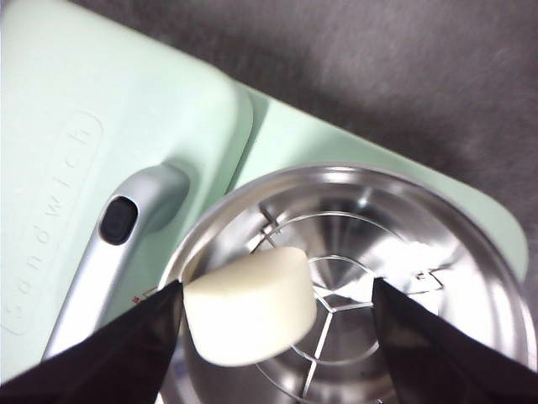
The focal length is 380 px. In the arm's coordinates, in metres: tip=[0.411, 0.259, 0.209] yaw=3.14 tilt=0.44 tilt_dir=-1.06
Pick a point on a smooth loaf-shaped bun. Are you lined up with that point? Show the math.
Smooth loaf-shaped bun: at (253, 307)
Where the gripper would land: (299, 269)
Gap right in the picture ~ -0.016 m
Gap up in the picture ~ -0.013 m
Picture right, in the arm's axes = (cos(yaw), sin(yaw)) = (cos(3.14), sin(3.14)) = (-1.000, 0.002)
Picture up, in the arm's axes = (-sin(yaw), cos(yaw)) = (-0.002, -1.000)
Move = gap right * picture right + gap up * picture up = -0.016 * (-1.000, 0.002) + (-0.013) * (-0.002, -1.000) = (0.016, 0.013) m
New position = tip + move = (0.411, 0.259) + (0.016, 0.013) = (0.427, 0.272) m
Distance to move = sqrt(0.016**2 + 0.013**2) = 0.021 m
Lined up (within 0.02 m)? 0.021 >= 0.02, so no
